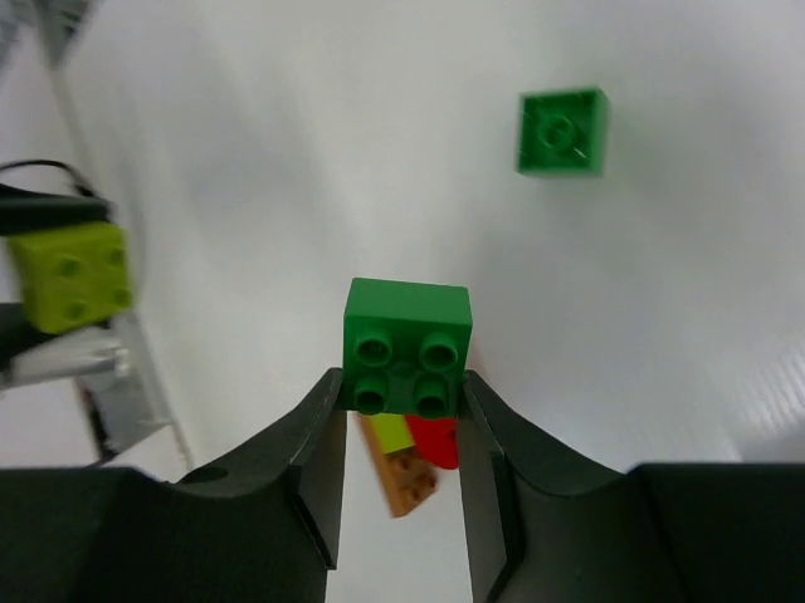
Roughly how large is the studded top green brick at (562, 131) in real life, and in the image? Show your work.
Physical span: about 3.3 cm
Endpoints: (521, 131), (605, 131)
Apparent span = 605 - 521 = 84 px
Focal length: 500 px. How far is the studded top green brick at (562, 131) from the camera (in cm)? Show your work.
Distance = focal length * physical span / apparent span = 500 * 3.3 / 84 = 19.6 cm
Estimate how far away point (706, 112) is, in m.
0.189
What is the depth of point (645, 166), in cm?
20.2
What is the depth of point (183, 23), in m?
0.351
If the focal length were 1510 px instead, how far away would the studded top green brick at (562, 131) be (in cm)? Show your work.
Distance = focal length * physical span / apparent span = 1510 * 3.3 / 84 = 59.3 cm
